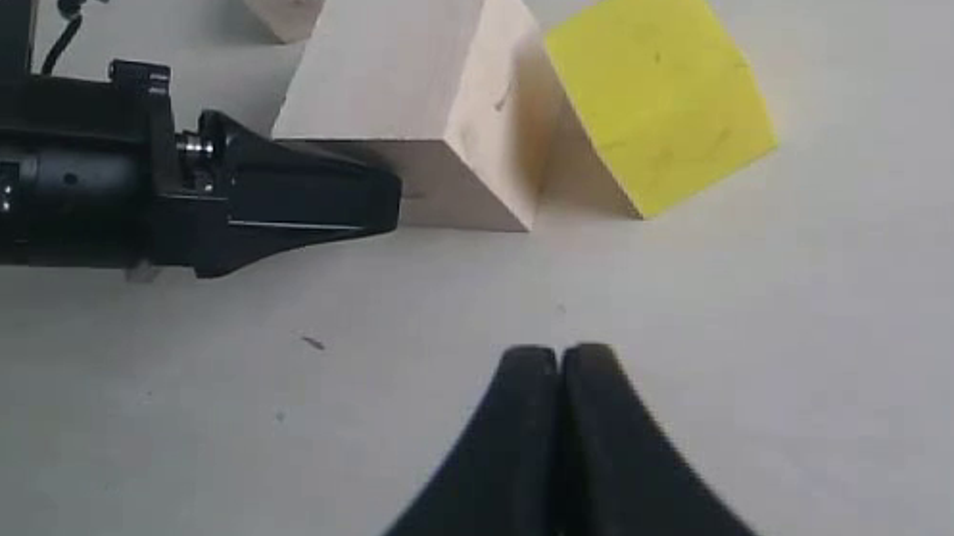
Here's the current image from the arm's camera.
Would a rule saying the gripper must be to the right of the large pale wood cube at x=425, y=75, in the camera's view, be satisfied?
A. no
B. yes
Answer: B
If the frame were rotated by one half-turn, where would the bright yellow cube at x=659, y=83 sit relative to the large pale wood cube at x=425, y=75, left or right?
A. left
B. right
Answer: A
